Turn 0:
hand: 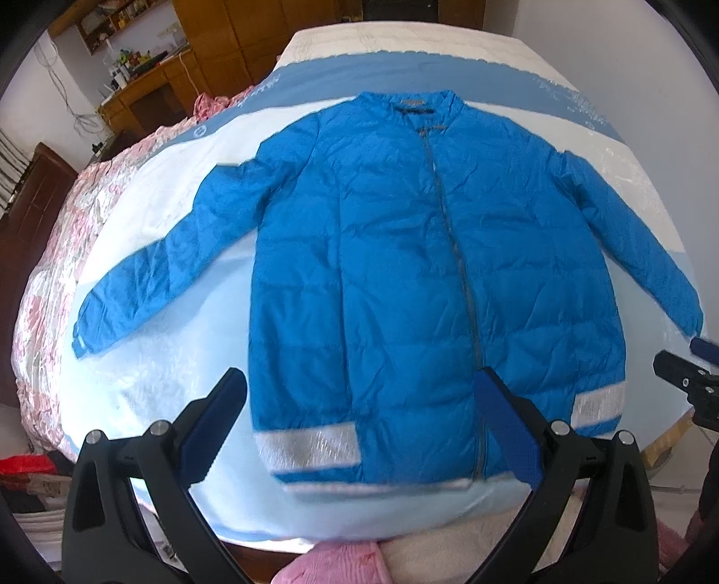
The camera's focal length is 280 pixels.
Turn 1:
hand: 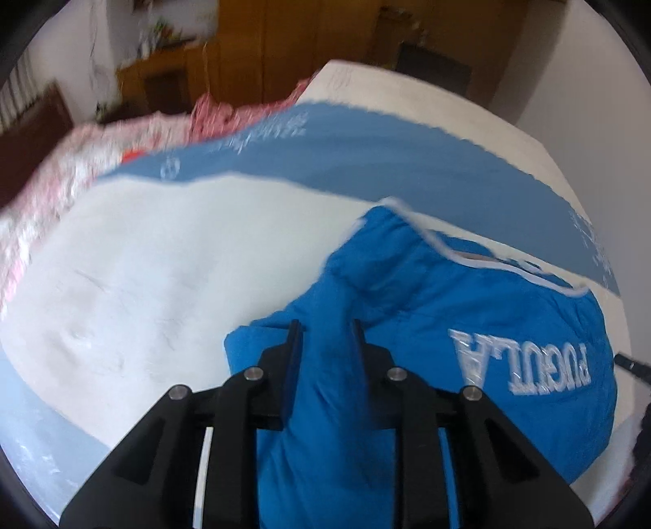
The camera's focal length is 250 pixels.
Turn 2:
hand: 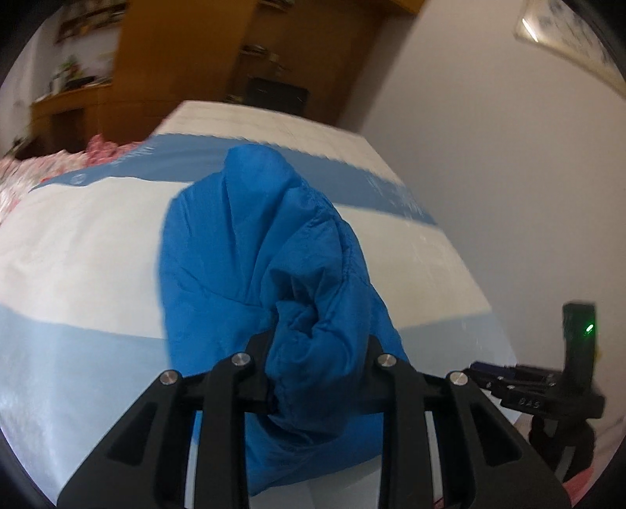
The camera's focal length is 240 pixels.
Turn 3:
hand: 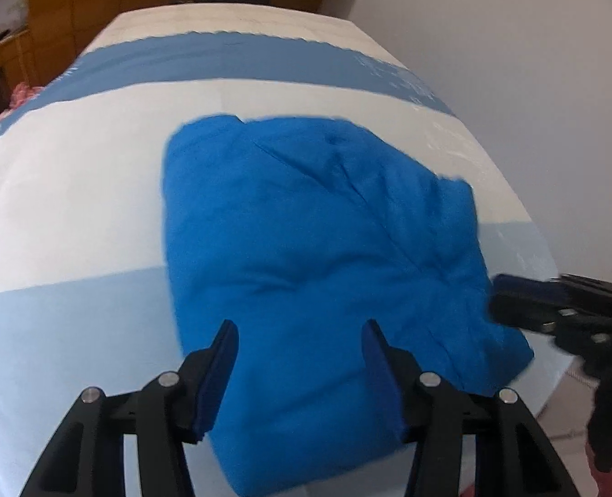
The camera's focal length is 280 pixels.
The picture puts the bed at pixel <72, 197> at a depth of 22.5 cm.
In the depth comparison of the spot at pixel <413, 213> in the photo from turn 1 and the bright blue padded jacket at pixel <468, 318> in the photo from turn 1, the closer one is the bright blue padded jacket at pixel <468, 318> in the photo from turn 1.
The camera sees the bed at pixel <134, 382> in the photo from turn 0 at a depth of 29.1 cm.
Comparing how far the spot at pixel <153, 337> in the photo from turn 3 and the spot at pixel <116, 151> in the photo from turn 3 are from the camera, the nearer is the spot at pixel <153, 337> in the photo from turn 3.
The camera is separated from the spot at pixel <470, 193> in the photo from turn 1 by 32.6 cm.
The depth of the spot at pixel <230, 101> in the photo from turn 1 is 156.7 cm.
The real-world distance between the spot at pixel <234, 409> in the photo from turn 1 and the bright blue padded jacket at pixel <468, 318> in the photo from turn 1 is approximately 19.4 cm.
